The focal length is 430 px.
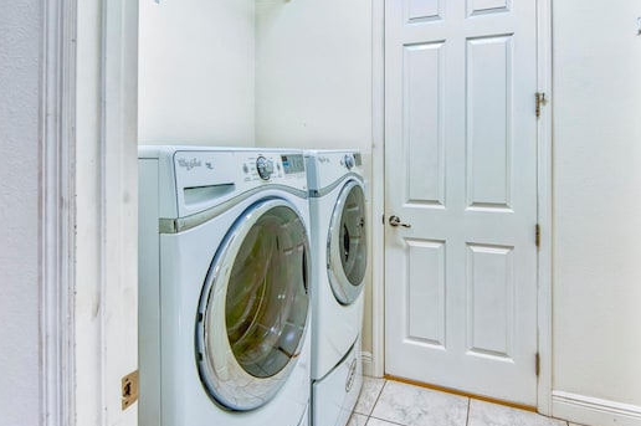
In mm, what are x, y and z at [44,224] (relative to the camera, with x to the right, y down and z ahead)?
(-357, 15, 583)

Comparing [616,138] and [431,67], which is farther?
[431,67]

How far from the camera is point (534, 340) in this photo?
2.00 m

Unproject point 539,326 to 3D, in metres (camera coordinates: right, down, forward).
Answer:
(1.04, 0.54, 1.99)

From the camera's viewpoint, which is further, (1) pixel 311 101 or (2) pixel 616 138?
(1) pixel 311 101

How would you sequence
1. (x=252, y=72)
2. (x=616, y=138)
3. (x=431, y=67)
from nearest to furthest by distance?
(x=616, y=138), (x=431, y=67), (x=252, y=72)

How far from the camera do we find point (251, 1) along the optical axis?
8.25ft

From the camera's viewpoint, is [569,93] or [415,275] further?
[415,275]

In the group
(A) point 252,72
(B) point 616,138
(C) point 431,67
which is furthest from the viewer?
(A) point 252,72

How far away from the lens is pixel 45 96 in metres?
0.58

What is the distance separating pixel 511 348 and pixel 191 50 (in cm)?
210

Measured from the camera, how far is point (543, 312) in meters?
1.97

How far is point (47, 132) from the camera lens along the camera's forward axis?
1.89 feet

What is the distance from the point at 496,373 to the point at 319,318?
1091mm

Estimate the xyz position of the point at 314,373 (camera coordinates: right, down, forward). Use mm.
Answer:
(-18, 592, 1586)

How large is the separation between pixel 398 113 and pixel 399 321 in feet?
3.62

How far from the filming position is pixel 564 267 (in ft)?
6.33

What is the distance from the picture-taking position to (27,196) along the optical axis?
23.7 inches

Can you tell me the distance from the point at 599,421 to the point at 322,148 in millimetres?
1874

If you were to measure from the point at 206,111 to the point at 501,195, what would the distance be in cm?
151

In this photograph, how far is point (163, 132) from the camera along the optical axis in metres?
1.95

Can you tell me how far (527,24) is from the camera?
1965mm

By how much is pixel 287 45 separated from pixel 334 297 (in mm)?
1528
